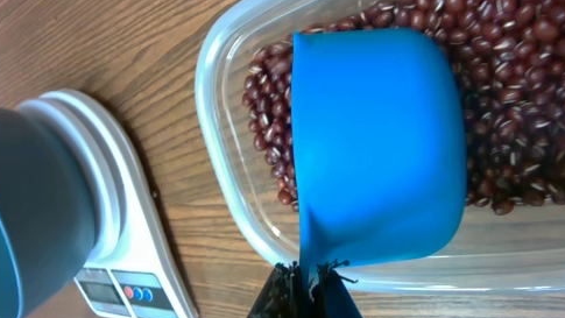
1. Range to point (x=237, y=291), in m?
0.30 m
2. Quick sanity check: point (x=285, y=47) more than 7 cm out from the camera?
yes
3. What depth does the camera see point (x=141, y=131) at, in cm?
31 cm
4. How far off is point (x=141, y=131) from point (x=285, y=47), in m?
0.19 m
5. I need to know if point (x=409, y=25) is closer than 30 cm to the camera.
yes
